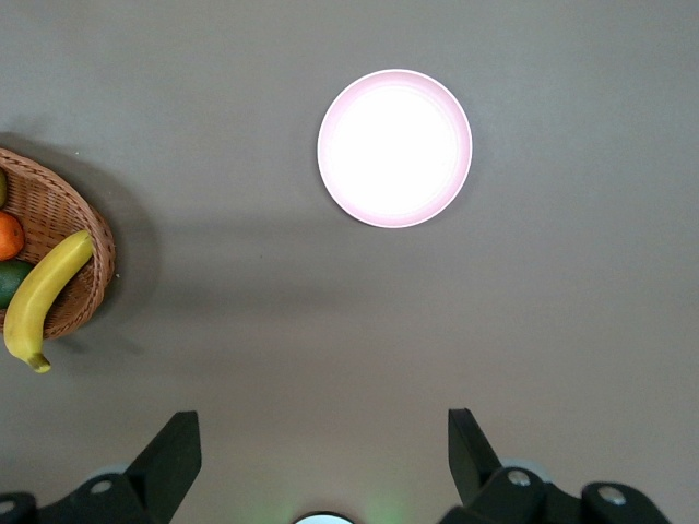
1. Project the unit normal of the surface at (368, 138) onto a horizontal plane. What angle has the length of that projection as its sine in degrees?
approximately 1°
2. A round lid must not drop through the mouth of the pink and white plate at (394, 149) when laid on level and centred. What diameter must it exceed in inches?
approximately 7.1 inches
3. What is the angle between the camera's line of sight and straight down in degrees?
approximately 13°
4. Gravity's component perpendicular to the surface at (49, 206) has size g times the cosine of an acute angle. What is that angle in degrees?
approximately 5°
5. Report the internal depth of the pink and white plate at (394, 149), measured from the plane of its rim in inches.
approximately 0.6 inches
